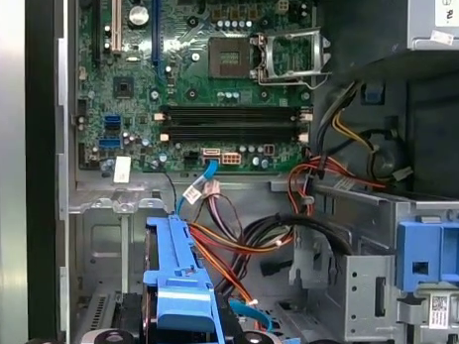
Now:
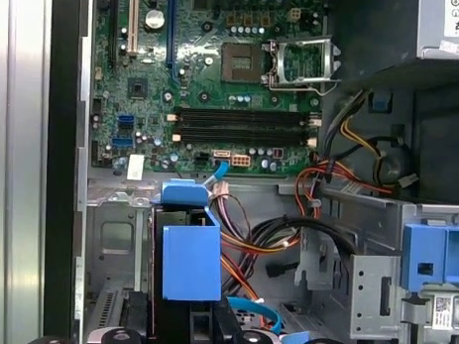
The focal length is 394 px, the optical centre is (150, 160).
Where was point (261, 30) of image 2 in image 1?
[248, 23]
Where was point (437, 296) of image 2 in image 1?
[433, 295]
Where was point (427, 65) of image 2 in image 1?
[419, 56]
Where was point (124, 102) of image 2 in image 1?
[110, 102]
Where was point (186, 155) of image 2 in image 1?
[176, 154]
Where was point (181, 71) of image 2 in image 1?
[168, 69]
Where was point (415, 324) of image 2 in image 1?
[412, 324]
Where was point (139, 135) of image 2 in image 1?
[126, 135]
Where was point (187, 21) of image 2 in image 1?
[172, 16]
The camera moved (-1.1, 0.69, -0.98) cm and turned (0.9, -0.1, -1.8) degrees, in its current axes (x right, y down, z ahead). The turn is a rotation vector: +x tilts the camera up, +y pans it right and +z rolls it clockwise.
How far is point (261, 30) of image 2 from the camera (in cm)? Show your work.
Match in image 1: (248, 23)
Lens distortion: small
With the camera's turn undone = (248, 23) rotated by (-0.9, 0.1, 1.8) degrees = (252, 33)
Parallax in x = 252 - 261 = -9 px, too small to triangulate
Estimated depth: about 41.1 cm
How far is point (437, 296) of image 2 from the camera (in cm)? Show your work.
Match in image 1: (433, 295)
Lens distortion: small
With the camera's turn undone = (433, 295) rotated by (-0.9, 0.1, 1.8) degrees = (431, 311)
Parallax in y = 311 - 296 = 15 px
Pixels from centre = 311 - 160 = 151 px
Depth = (focal length * move down - pixels from centre * move ahead) / parallax = (394 * 0.69 - 151 * (-0.98)) / 15 = (271.86 - (-147.98)) / 15 = 419.84 / 15 = 28.0 cm
